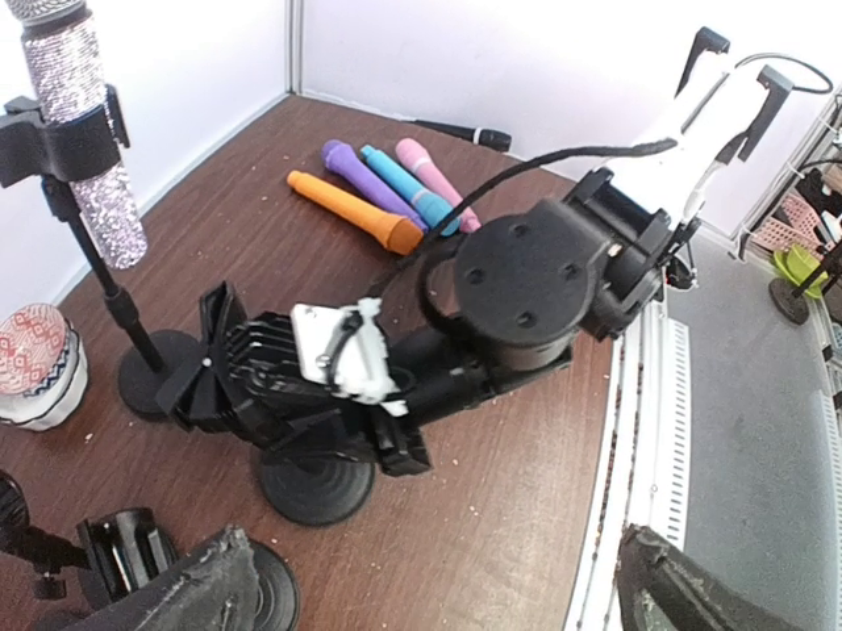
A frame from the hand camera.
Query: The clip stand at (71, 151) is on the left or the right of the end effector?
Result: Going by the photo, left.
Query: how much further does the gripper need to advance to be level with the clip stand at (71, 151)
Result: Approximately 13.3 centimeters.
